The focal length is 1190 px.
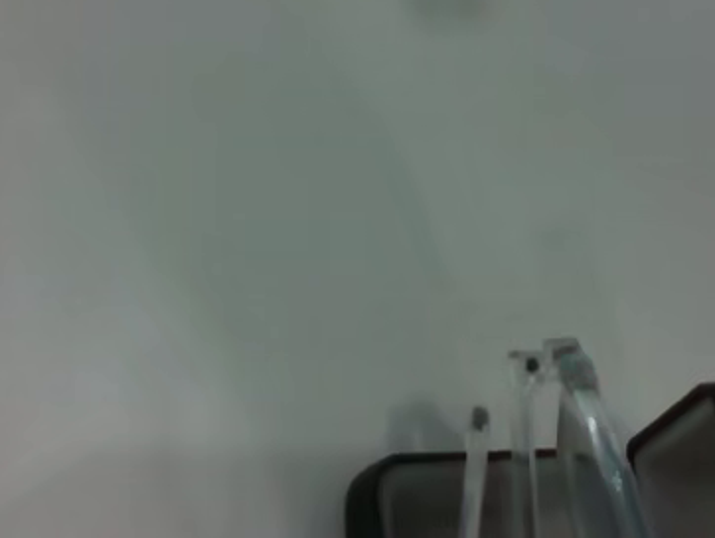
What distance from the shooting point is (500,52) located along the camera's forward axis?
31.6 centimetres

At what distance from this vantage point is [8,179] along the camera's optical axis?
0.813 feet

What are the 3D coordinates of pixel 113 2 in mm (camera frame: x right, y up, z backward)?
(-54, 59, -269)

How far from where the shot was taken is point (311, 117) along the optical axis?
28.3cm

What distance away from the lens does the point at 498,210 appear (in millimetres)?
297

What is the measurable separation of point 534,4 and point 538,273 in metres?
0.08

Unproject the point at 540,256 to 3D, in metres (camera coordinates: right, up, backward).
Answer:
(0.046, 0.003, -0.297)

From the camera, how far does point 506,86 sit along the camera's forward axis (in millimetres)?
313

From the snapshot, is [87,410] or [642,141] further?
[642,141]

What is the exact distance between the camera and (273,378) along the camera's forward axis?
0.842 feet

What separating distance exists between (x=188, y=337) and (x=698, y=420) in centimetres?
10.4

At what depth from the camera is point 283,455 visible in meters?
0.25

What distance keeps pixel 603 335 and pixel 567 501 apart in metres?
0.05

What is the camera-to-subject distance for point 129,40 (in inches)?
10.56

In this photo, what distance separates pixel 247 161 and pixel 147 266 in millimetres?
36

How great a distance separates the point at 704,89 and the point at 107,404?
0.649 ft

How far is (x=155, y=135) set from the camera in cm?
26.4

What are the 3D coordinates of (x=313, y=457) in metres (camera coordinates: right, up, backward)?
(-0.009, -0.040, -0.254)
